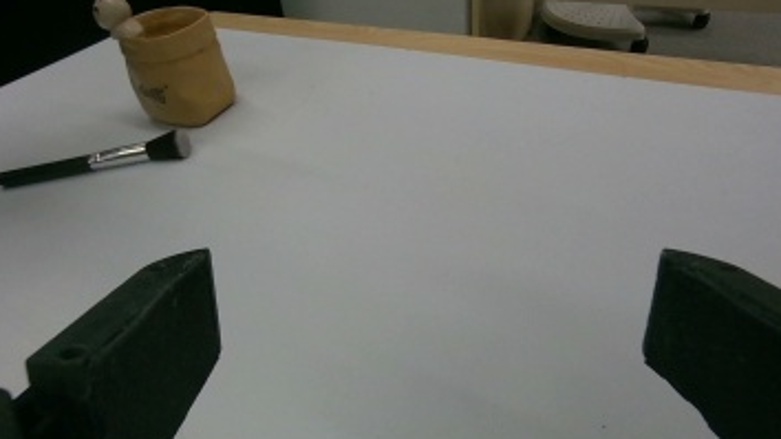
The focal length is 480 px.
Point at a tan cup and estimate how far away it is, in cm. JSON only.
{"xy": [175, 62], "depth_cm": 36.9}
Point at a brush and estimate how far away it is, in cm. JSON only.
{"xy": [168, 146], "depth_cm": 36.3}
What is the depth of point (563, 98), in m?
0.374
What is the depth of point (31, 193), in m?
0.359
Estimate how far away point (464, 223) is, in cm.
28.2
